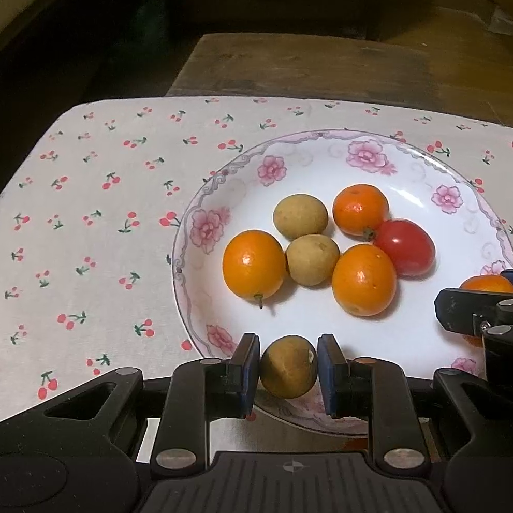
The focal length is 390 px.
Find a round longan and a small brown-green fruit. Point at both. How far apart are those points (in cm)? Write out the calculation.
Round longan: at (300, 215), depth ≈ 21.4 cm
Small brown-green fruit: at (289, 360), depth ≈ 14.6 cm
Offset across the image ≈ 6.3 cm
Depth offset = 21.4 - 14.6 = 6.8 cm
Distance = √(offset across the image² + depth offset²) = √(6.3² + 6.8²) = 9.3 cm
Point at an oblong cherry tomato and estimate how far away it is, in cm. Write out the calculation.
Location: (410, 248)
Edge pixels: (385, 220), (427, 272)
Span in pixels = √((427 - 385)² + (272 - 220)²) = 67 px
Physical span ≈ 3.7 cm
Distance = focal length × physical span / span in pixels = 390 × 3.7 / 67 = 21.5 cm
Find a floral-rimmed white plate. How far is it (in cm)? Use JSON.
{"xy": [318, 163], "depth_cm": 25.2}
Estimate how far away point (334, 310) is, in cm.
21.1
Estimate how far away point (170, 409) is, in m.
0.079
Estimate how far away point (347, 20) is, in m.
0.854
